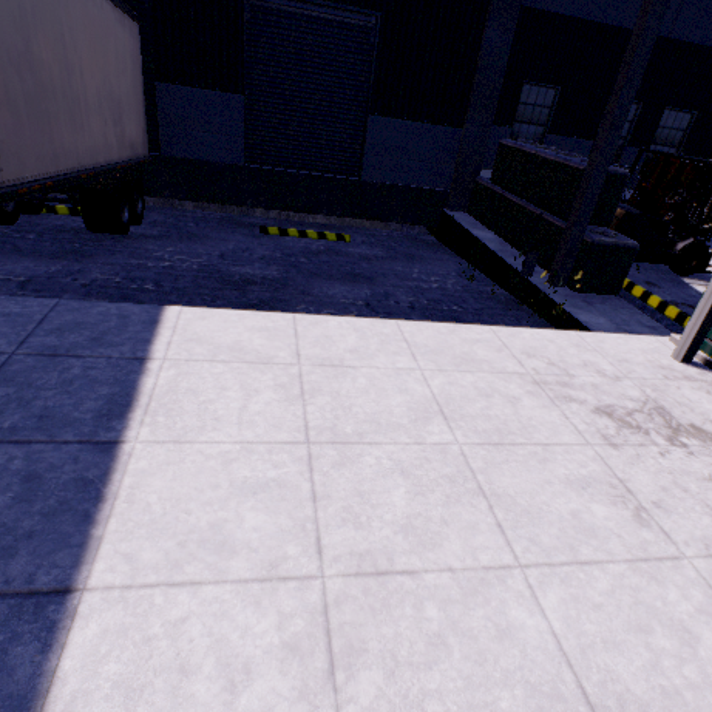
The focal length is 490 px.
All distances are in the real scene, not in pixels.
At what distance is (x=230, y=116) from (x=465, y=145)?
5919 millimetres

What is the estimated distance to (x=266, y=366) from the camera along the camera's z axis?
15.7ft

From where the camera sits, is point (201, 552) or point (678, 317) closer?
point (201, 552)

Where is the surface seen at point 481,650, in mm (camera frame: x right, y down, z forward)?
(661, 1558, 2420)

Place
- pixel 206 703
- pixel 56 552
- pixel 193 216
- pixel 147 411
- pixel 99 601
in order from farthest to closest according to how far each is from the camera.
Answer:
pixel 193 216, pixel 147 411, pixel 56 552, pixel 99 601, pixel 206 703

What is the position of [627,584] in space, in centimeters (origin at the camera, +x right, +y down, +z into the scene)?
(172, 145, 292)

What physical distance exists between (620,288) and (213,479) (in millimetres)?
8450

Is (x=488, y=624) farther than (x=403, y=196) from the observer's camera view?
No

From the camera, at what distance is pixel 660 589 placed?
2918 millimetres

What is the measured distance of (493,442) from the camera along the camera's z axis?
13.5 ft

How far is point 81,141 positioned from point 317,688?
8.38 meters

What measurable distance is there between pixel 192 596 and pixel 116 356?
2.78m

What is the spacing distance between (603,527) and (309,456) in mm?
2186

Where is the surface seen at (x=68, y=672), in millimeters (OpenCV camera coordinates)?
(-1295, 1436, 2122)

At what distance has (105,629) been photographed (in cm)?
232

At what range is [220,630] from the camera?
2371 millimetres

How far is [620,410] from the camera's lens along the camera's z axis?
16.1 ft

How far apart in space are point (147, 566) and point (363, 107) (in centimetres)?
1284

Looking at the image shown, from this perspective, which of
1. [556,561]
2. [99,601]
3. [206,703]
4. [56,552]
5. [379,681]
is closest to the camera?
[206,703]

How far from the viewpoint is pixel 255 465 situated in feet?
11.5

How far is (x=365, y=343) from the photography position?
552cm

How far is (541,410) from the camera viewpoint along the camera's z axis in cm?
471

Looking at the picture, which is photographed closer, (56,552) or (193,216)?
(56,552)
